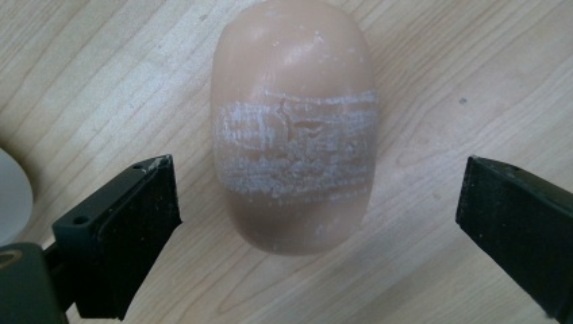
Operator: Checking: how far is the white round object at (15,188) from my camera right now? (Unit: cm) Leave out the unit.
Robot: 10.8
